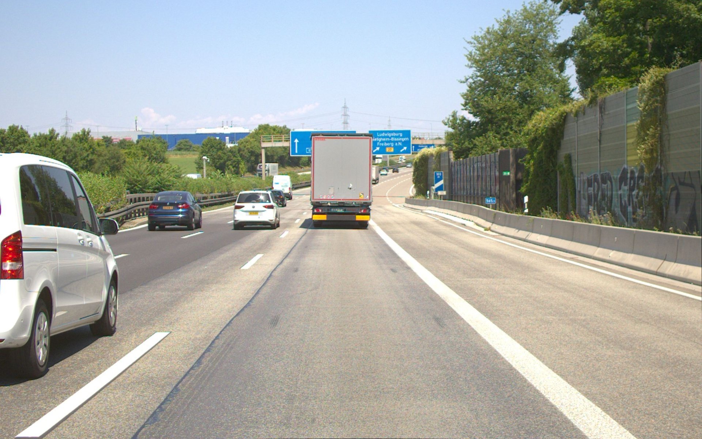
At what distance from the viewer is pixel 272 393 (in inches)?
373

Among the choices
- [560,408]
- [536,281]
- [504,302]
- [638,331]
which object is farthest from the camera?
[536,281]

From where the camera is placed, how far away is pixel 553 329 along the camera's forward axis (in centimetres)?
1425

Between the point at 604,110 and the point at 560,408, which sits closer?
the point at 560,408

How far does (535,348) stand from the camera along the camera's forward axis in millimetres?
12534

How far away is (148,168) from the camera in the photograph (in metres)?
71.3

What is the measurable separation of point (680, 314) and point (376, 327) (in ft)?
14.7

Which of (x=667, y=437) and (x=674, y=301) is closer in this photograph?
(x=667, y=437)

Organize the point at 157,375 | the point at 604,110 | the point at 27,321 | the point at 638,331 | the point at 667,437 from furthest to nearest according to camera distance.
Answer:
the point at 604,110 > the point at 638,331 > the point at 157,375 > the point at 27,321 > the point at 667,437

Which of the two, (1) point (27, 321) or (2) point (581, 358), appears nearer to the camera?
(1) point (27, 321)

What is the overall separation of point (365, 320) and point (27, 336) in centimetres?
609

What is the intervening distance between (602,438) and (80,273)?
545cm

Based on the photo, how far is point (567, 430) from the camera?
8189mm

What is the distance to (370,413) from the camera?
8.60 meters

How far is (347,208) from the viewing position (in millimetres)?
51049

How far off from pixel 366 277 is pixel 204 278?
2.88 metres

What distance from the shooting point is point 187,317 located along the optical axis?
15194 mm

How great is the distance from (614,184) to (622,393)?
1256 inches

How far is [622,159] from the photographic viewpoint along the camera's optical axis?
39526 mm

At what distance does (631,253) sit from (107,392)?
20.4m

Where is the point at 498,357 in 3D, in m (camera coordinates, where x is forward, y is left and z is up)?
(11.74, -1.41, -1.33)

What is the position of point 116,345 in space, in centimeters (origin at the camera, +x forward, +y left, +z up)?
(1254, 232, -130)

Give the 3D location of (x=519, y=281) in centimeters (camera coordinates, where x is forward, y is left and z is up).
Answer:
(2184, -298, -115)
